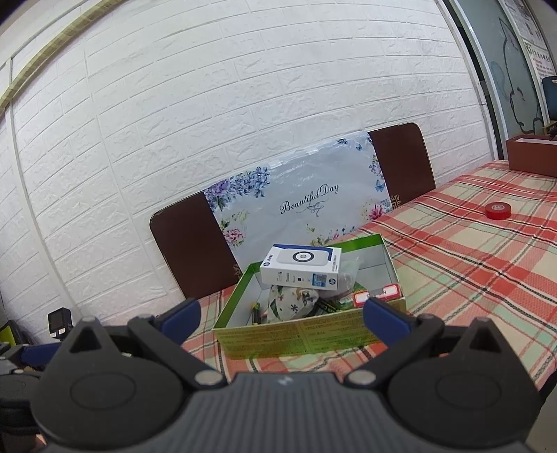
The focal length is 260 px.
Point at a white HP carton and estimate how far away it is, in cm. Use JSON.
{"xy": [301, 270], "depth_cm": 36.7}
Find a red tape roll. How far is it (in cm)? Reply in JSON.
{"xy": [497, 210], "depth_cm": 45.3}
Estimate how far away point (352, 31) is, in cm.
60.6
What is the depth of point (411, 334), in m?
0.074
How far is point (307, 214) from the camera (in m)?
0.678
